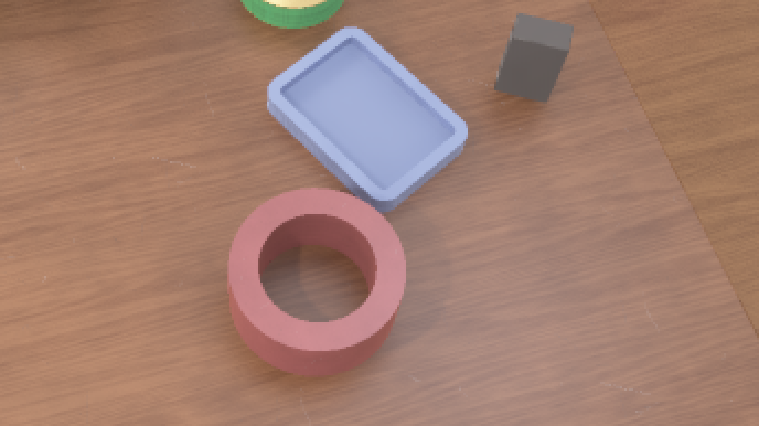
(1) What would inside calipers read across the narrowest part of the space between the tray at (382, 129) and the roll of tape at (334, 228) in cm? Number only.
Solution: 2
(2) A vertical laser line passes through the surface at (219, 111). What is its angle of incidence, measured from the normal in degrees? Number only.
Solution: 0
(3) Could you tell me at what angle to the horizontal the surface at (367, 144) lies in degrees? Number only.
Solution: 0
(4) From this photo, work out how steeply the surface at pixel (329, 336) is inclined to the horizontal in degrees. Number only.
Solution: 1
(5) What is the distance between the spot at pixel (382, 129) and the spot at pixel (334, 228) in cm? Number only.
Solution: 10
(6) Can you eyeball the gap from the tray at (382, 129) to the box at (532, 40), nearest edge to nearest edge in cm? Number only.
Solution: 5
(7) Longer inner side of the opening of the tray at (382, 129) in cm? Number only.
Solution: 11
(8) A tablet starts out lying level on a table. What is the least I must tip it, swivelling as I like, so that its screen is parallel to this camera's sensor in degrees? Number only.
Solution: 27
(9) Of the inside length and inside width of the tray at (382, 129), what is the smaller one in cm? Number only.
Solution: 7
